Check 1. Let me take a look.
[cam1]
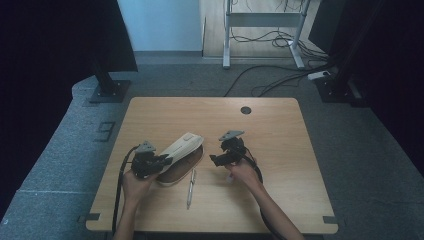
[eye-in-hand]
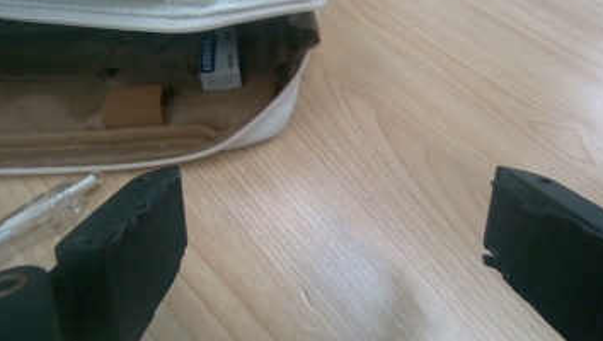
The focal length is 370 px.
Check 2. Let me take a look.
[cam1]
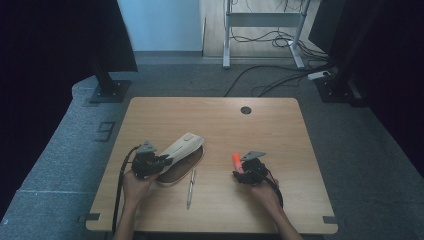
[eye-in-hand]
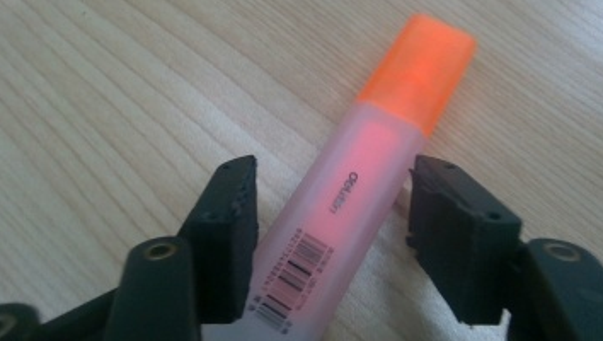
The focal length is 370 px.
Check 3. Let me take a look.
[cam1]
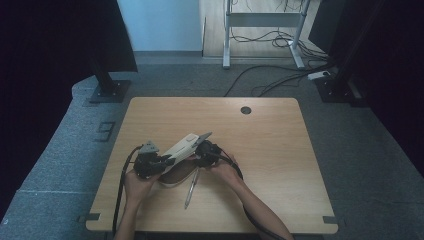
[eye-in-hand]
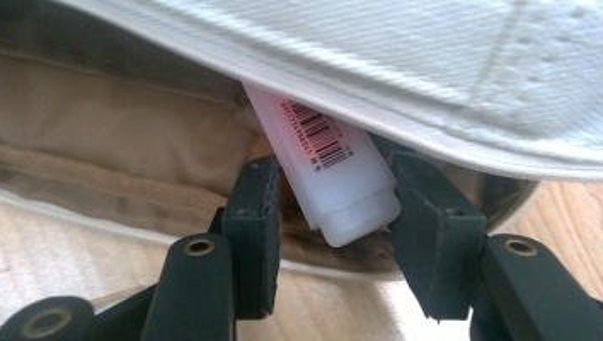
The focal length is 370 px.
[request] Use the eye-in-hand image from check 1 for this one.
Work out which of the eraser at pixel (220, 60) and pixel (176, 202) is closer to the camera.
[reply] pixel (176, 202)
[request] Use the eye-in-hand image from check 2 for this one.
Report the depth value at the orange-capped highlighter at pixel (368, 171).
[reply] 0.101 m
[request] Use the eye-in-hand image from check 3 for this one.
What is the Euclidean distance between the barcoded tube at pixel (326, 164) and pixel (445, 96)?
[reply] 0.034 m
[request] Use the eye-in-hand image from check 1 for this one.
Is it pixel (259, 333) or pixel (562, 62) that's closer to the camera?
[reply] pixel (259, 333)
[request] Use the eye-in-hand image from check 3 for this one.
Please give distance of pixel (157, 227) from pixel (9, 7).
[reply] 0.099 m
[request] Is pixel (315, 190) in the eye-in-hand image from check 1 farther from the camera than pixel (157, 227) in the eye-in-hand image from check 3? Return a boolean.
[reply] true
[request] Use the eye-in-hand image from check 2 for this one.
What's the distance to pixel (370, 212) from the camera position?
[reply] 0.098 m
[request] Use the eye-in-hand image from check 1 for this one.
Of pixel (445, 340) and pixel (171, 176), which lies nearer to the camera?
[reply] pixel (171, 176)
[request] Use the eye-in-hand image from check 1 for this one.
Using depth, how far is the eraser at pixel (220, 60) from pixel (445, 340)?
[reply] 0.146 m
